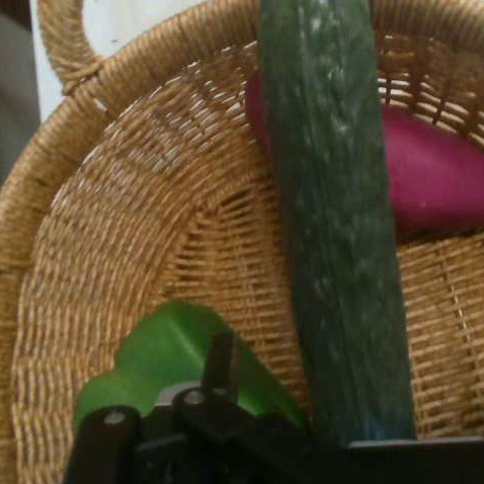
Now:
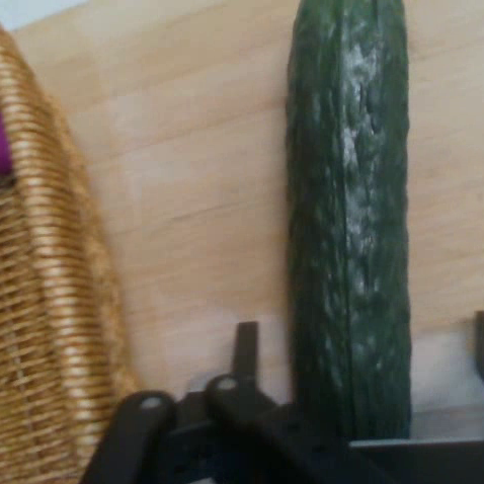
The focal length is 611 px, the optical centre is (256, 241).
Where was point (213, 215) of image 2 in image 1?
out of view
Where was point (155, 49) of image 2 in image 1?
out of view
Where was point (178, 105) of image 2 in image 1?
out of view
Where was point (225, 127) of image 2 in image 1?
out of view
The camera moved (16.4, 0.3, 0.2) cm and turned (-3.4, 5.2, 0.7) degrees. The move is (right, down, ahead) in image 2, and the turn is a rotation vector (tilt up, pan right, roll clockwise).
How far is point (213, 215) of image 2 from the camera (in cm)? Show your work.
Match in image 1: out of view, so can't triangulate
Estimated depth ≈ 23.4 cm
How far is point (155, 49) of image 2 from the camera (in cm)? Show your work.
Match in image 1: out of view, so can't triangulate
Estimated depth ≈ 24.7 cm
